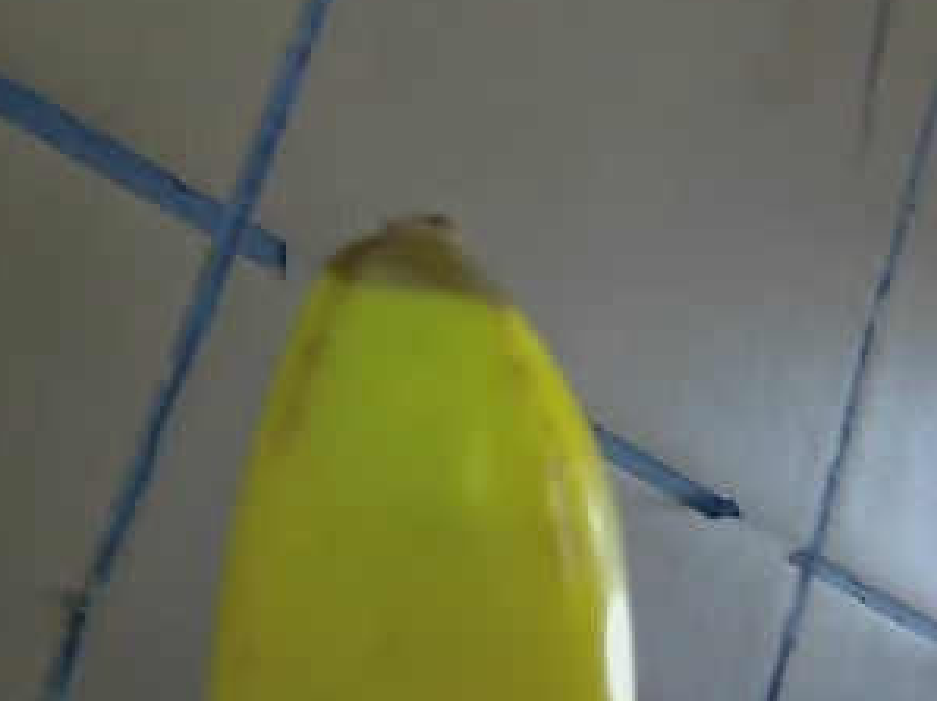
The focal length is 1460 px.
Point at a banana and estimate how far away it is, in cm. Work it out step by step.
Pixel: (422, 671)
Edges: (227, 564), (620, 564)
Span in the image = 620 − 227 = 393 px
Real span ≈ 3.2 cm
Depth = focal length × real span ÷ span in the image = 1460 × 3.2 ÷ 393 = 11.9 cm
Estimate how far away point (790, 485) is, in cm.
65.9
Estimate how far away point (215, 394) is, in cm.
42.3
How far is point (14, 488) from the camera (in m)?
0.38
